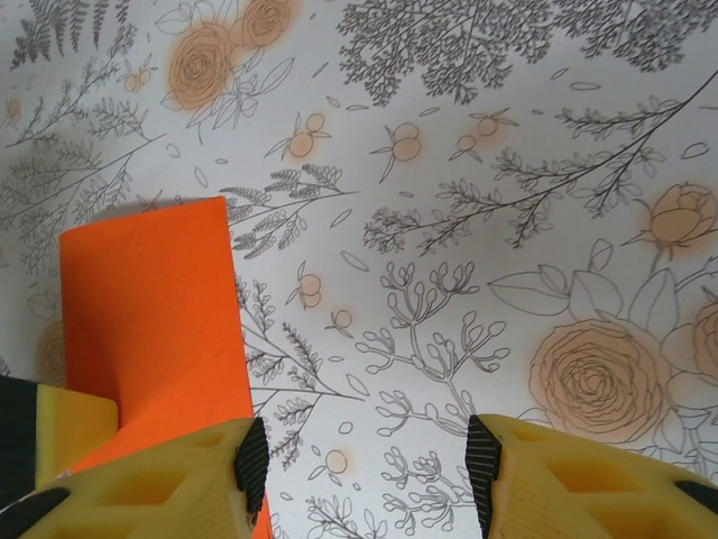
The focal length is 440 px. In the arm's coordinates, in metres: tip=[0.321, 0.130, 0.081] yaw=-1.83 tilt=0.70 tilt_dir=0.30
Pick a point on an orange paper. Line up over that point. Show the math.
Orange paper: at (150, 313)
Where the gripper would land: (445, 393)
Error right in the image ≈ -0.133 m
Error up in the image ≈ 0.032 m
Image right, in the arm's axes = (cos(yaw), sin(yaw)) = (cos(-1.83), sin(-1.83)) = (-0.256, -0.967)
Image up, in the arm's axes = (-sin(yaw), cos(yaw)) = (0.967, -0.256)
Move = error right * image right + error up * image up = -0.133 * (-0.256, -0.967) + 0.032 * (0.967, -0.256) = (0.065, 0.120) m
New position = tip + move = (0.321, 0.130) + (0.065, 0.120) = (0.386, 0.250) m
Length of the move = sqrt(0.065^2 + 0.120^2) = 0.136 m
Lined up to begin with (within 0.02 m)? 0.136 >= 0.02, so no
